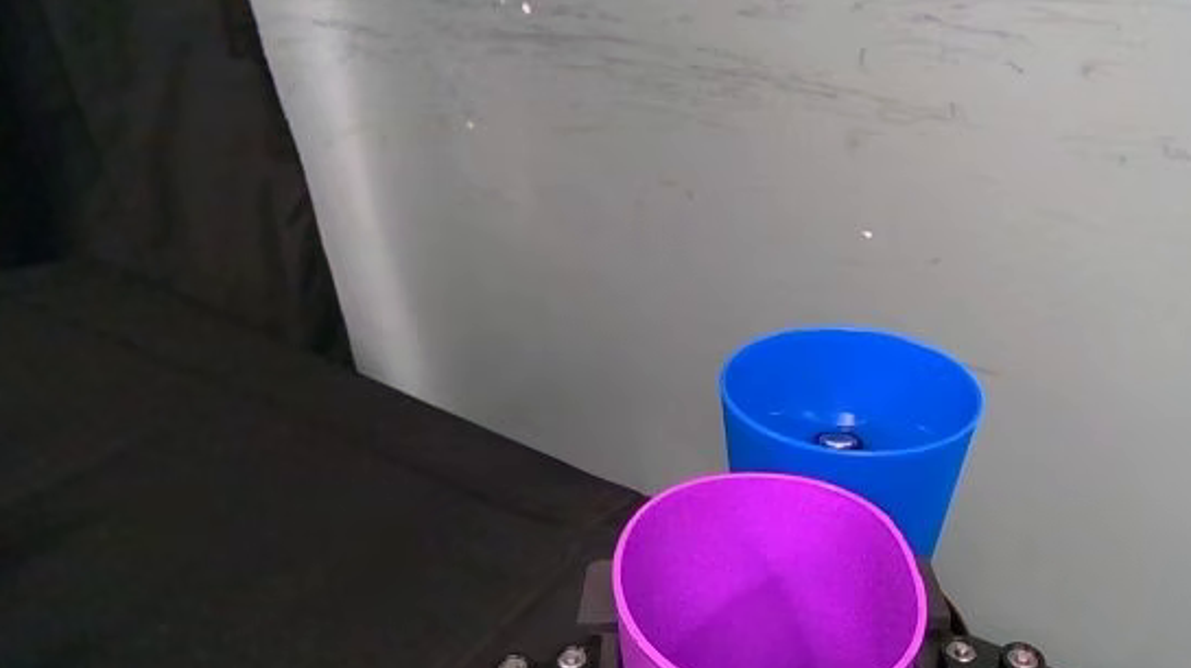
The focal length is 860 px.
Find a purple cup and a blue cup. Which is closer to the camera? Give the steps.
Purple cup: at (768, 588), depth ≈ 15.7 cm
Blue cup: at (859, 409), depth ≈ 23.7 cm
Depths: 15.7 < 23.7
Answer: purple cup
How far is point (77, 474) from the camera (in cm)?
46.3
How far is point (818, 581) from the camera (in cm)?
15.3
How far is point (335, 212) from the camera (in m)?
0.98
